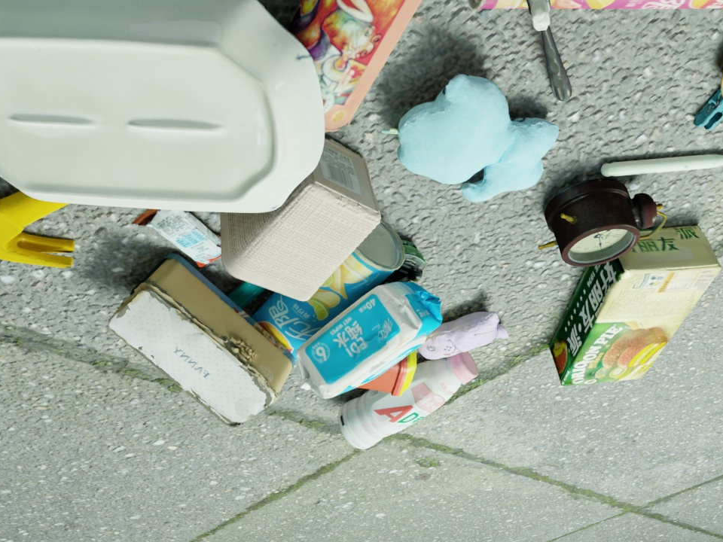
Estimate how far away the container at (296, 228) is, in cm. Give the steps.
Opposite edges: (226, 270), (367, 169)
Physical span ≈ 14.6 cm
Apparent span = √((367 - 226)² + (270 - 169)²) = 173 px
Focal length ≈ 690 px
Distance = focal length · physical span / apparent span = 690 · 14.6 / 173 = 58.2 cm
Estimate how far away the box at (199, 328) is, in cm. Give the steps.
Opposite edges: (139, 284), (272, 402)
Physical span ≈ 17.3 cm
Apparent span = √((272 - 139)² + (402 - 284)²) = 178 px
Distance = focal length · physical span / apparent span = 690 · 17.3 / 178 = 67.1 cm
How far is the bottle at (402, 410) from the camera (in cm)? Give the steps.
Opposite edges: (342, 434), (475, 363)
Physical span ≈ 19.6 cm
Apparent span = √((475 - 342)² + (434 - 363)²) = 151 px
Distance = focal length · physical span / apparent span = 690 · 19.6 / 151 = 89.6 cm
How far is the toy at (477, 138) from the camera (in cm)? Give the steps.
Opposite edges: (406, 112), (540, 179)
Physical span ≈ 12.4 cm
Apparent span = √((540 - 406)² + (179 - 112)²) = 150 px
Distance = focal length · physical span / apparent span = 690 · 12.4 / 150 = 57.0 cm
